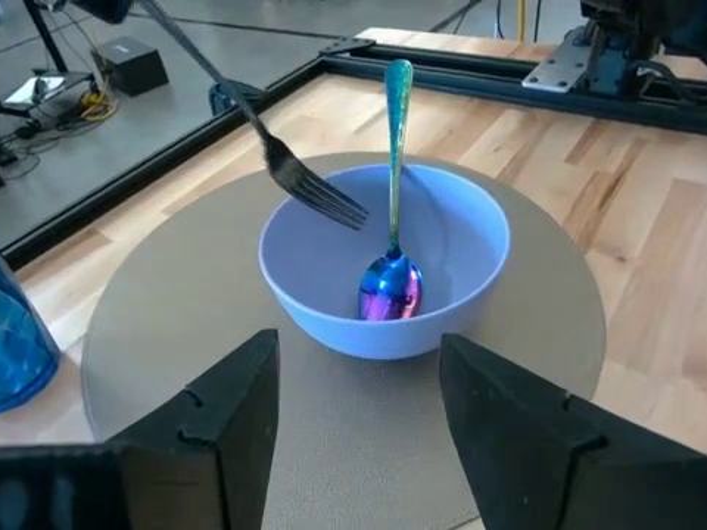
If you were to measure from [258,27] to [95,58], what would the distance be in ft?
4.131

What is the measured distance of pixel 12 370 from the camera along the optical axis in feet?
0.973

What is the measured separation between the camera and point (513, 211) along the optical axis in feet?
1.349

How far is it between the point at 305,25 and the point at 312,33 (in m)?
0.177

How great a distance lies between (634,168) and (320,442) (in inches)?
14.47

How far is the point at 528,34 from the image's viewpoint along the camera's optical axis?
1.154m

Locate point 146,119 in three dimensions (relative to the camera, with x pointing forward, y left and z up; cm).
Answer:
(267.7, 119.9, 83.8)

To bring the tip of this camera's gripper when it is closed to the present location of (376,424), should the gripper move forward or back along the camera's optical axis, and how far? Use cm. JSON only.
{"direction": "forward", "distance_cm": 17.0}

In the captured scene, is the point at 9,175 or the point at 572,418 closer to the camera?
the point at 572,418

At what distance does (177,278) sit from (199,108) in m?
2.613

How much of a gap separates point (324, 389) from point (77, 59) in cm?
374.8

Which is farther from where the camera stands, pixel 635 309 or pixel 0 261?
pixel 635 309

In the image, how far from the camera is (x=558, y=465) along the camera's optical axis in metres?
0.064

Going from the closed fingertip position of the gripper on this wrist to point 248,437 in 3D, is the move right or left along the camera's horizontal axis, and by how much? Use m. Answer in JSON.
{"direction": "left", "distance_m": 0.019}

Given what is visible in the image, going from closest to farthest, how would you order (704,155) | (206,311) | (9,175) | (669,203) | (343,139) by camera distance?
(206,311) < (669,203) < (704,155) < (343,139) < (9,175)

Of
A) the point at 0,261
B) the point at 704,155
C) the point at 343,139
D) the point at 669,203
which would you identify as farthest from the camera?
the point at 343,139

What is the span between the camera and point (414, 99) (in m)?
0.588

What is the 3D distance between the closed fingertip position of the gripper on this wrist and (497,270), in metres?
0.170

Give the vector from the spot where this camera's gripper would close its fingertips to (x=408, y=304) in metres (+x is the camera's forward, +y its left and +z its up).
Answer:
(0.196, -0.032, -0.005)

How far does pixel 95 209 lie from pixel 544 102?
49.0 centimetres

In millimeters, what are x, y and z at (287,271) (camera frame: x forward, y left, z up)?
(313, 44, -4)

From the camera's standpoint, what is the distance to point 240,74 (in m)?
3.026

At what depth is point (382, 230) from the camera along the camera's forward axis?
14.55 inches

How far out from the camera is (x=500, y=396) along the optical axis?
0.257ft

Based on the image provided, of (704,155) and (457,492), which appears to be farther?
(704,155)

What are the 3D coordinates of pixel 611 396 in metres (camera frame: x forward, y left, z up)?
(0.282, -0.147, -0.076)

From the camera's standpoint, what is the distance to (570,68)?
54.0cm
